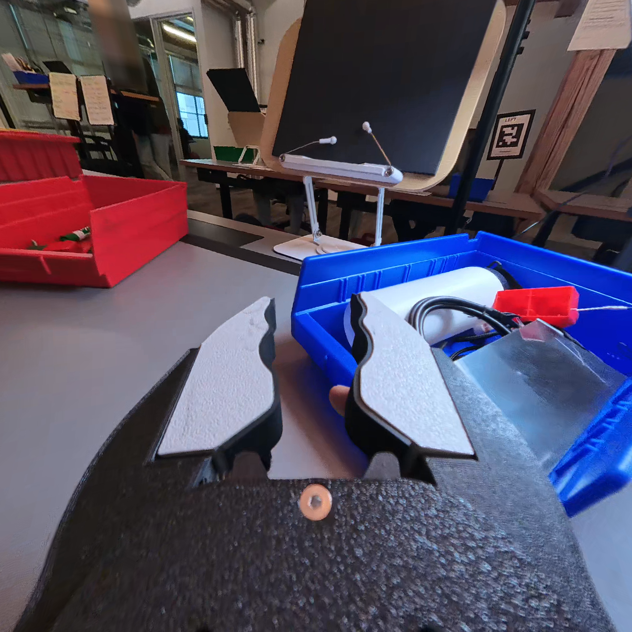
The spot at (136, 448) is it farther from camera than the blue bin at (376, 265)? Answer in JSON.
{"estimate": false}

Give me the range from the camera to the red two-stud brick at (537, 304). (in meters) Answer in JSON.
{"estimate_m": 0.264}

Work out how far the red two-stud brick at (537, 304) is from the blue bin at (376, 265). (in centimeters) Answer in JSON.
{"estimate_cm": 16.3}

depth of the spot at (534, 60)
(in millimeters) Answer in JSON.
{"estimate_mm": 4459}

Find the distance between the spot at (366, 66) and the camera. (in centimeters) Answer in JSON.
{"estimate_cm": 39.3}

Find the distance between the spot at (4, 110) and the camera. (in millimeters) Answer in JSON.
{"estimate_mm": 3162}

